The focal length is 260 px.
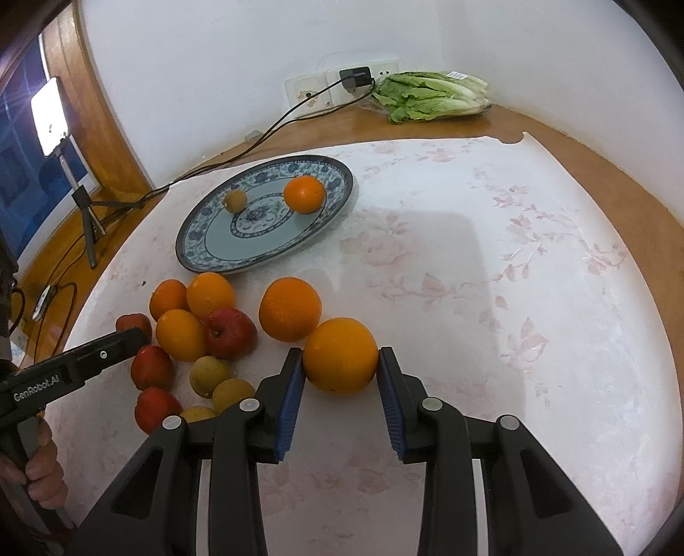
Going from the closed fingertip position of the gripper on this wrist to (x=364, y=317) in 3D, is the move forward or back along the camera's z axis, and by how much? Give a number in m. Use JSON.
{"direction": "forward", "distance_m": 0.022}

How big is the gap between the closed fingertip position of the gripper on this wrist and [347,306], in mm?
38

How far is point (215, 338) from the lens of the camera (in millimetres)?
129

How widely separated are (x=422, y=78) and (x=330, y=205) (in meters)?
0.343

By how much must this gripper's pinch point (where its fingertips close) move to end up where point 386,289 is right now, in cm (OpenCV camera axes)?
(2.6, -3.5, 3.0)

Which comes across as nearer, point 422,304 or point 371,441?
point 371,441

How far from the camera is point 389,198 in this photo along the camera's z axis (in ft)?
0.709

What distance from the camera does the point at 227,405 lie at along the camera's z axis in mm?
111

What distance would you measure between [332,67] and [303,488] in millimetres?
635

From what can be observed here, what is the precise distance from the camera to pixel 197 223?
23.9cm

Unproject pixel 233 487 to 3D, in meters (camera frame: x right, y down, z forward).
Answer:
(-0.025, 0.046, 0.044)

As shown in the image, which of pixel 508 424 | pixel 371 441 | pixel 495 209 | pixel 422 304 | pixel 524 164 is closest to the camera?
pixel 508 424

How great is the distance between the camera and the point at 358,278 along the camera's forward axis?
16.9 centimetres

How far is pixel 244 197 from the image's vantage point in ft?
0.770

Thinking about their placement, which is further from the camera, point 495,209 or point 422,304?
point 495,209

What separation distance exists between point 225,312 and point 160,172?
480mm

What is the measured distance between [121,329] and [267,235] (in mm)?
141

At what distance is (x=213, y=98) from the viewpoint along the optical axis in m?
0.364

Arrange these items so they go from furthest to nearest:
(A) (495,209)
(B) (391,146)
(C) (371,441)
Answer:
1. (B) (391,146)
2. (A) (495,209)
3. (C) (371,441)

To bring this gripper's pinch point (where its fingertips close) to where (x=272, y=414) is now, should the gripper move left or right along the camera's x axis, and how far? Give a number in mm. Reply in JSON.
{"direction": "left", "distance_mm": 23}

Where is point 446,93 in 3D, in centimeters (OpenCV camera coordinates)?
(17.0, -31.4, 31.5)

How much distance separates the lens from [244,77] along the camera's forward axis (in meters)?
0.360

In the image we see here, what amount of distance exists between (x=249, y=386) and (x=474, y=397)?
0.369ft

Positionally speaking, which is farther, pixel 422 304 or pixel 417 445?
pixel 422 304

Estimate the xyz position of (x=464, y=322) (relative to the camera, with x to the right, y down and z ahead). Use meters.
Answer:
(0.069, 0.019, 0.135)

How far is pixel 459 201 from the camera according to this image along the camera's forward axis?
197 mm

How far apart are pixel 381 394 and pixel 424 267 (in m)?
0.093
